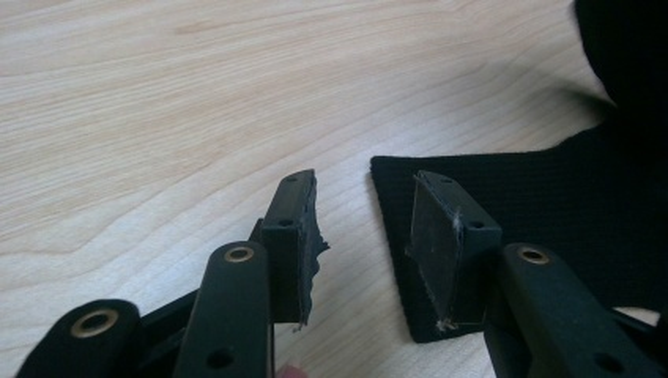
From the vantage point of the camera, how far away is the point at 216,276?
6.5cm

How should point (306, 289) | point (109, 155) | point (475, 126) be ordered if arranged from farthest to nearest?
point (475, 126), point (109, 155), point (306, 289)

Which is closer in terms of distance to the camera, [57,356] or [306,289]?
[57,356]

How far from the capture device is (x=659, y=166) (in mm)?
166

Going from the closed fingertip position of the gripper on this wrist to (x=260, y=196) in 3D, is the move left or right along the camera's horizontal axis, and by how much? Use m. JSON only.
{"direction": "left", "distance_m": 0.041}

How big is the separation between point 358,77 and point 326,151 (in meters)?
0.053

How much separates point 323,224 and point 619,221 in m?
0.131

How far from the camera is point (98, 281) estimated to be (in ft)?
0.396

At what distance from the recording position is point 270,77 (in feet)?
0.586

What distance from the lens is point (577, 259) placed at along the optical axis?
0.138 m

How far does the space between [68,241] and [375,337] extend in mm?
118

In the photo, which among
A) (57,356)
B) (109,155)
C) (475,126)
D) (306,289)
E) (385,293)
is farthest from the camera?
(475,126)

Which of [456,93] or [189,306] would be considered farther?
[456,93]

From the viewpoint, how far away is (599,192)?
15.6 cm

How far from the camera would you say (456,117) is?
176 millimetres

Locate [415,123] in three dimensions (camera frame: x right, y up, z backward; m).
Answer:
(0.040, 0.033, -0.171)

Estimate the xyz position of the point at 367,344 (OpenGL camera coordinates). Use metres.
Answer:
(0.012, -0.053, -0.117)

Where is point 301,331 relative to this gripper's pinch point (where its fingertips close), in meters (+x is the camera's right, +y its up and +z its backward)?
(-0.021, -0.047, -0.006)

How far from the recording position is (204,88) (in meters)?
0.171

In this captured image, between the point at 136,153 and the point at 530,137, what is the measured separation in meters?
0.188

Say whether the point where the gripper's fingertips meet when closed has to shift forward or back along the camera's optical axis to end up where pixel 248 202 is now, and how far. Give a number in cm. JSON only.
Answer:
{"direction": "forward", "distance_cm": 3.0}

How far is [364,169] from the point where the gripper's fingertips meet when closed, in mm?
44

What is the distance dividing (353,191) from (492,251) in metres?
0.080

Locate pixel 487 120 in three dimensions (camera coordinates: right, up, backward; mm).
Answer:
(79, 36, -177)

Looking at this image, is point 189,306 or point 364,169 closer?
point 189,306

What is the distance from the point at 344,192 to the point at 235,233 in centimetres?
4.8

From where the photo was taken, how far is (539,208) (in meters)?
0.148
